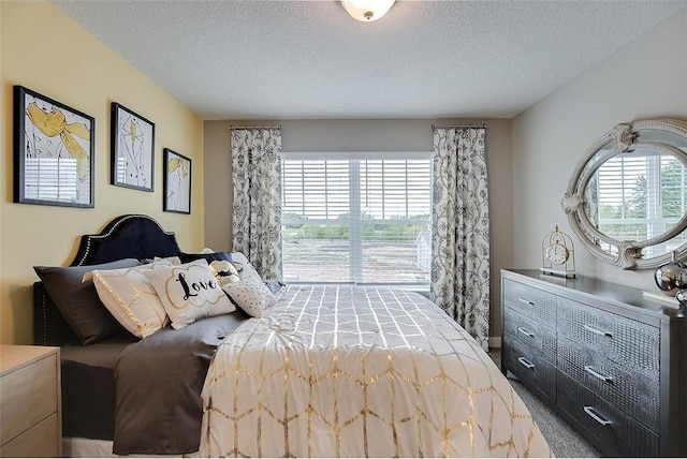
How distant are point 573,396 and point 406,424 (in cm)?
138

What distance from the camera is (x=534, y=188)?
326cm

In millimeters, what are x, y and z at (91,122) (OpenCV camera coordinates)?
(-1599, -679, 2039)

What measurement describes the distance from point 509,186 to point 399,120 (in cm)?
145

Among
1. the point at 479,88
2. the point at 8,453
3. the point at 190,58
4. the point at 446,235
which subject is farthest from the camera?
the point at 446,235

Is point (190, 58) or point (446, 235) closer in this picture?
point (190, 58)

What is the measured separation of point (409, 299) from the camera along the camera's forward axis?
2453mm

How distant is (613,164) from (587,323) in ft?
3.87

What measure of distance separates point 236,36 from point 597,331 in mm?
2796

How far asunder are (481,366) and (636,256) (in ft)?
4.89

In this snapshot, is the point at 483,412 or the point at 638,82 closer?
the point at 483,412

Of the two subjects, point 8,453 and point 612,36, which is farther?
point 612,36

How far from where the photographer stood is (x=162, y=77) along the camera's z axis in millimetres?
2631

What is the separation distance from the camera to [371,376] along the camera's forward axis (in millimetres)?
1371

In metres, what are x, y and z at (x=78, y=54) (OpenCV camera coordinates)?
(-1.63, -1.08, 1.97)

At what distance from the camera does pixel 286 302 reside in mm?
2385

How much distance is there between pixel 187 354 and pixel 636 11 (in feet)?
9.86

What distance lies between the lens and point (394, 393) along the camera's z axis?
1340mm

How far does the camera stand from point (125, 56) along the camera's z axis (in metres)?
2.31

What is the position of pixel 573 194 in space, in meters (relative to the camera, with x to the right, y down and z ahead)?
(1.85, -0.28, 2.58)

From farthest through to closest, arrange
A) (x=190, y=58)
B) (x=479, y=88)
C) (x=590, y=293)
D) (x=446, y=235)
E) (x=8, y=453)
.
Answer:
1. (x=446, y=235)
2. (x=479, y=88)
3. (x=190, y=58)
4. (x=590, y=293)
5. (x=8, y=453)

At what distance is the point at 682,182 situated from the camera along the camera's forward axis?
72.4 inches

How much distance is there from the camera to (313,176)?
3.77m
